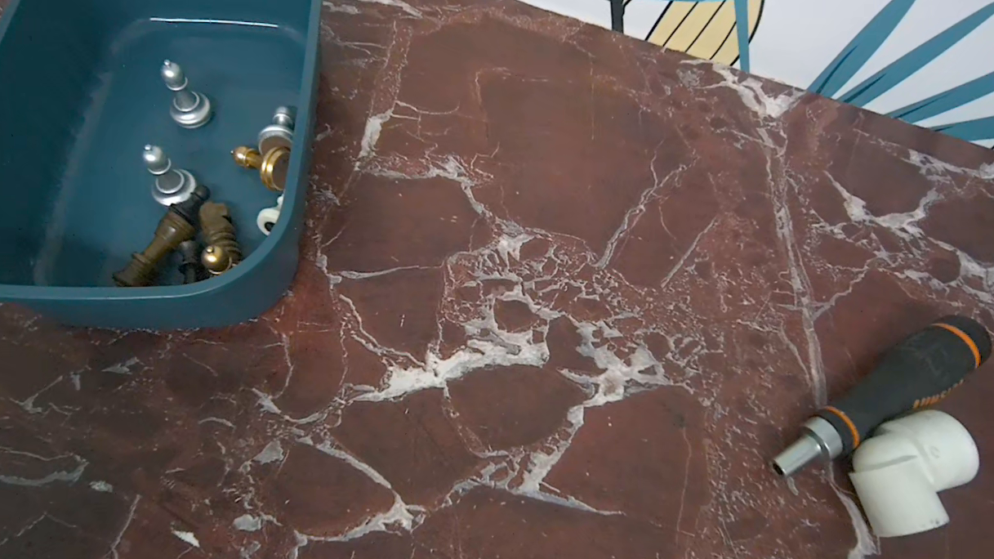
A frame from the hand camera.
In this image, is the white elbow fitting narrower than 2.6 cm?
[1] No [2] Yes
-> [1] No
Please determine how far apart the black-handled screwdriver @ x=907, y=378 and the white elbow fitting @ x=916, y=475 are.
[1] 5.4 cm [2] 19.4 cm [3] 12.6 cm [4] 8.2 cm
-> [1] 5.4 cm
